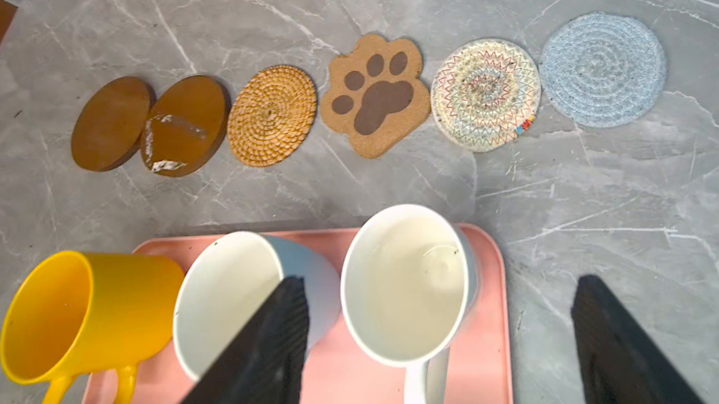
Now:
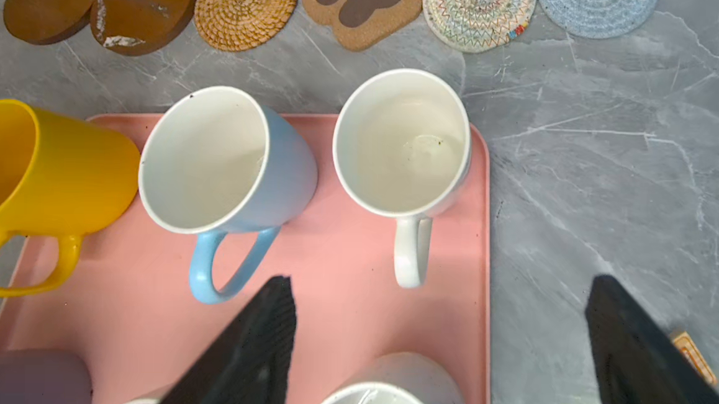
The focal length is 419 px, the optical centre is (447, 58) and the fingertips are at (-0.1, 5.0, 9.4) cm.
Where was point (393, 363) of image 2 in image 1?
out of view
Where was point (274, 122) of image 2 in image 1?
[290, 261]
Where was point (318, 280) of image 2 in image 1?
[348, 400]
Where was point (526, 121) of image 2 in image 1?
[540, 221]
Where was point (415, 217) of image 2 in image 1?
[422, 362]
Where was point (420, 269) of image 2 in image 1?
out of view
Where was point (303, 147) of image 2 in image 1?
[323, 270]
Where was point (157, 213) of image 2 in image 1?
[187, 361]
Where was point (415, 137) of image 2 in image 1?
[430, 249]
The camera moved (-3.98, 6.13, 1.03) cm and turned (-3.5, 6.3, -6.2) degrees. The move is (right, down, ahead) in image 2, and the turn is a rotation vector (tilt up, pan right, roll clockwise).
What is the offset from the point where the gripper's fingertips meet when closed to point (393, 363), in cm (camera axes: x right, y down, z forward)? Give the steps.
Same point in image 1: out of view, so can't triangulate
Depth: about 24.2 cm
Right of the camera: about -3.1 cm
Down from the camera: about 16.5 cm
Offset = (right, down, depth) - fingertips = (-3.1, 16.5, 24.2) - (-0.1, 5.0, 9.4) = (-3.0, 11.5, 14.8) cm
If I closed now, would that point be between the fingertips? no
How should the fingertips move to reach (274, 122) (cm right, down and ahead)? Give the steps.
Same point in image 1: (290, 261)
Lens distortion: small, but non-square pixels can throw off triangulation
Depth: about 27.3 cm
Right of the camera: about -11.3 cm
Down from the camera: about 3.9 cm
Offset = (right, down, depth) - fingertips = (-11.3, 3.9, 27.3) - (-0.1, 5.0, 9.4) = (-11.2, -1.1, 17.9) cm
If I closed now, would that point be between the fingertips? no
